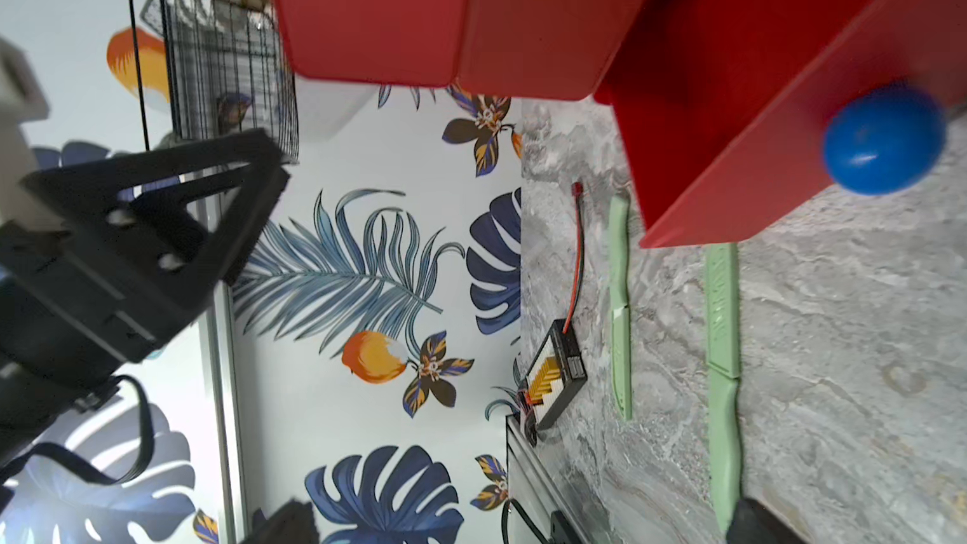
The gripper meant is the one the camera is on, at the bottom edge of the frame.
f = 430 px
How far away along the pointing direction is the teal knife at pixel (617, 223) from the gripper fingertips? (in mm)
264
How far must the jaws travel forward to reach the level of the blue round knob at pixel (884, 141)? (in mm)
65
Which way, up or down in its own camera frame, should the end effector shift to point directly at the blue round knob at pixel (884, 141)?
up
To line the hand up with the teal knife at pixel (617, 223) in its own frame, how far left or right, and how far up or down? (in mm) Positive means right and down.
[+71, +25]
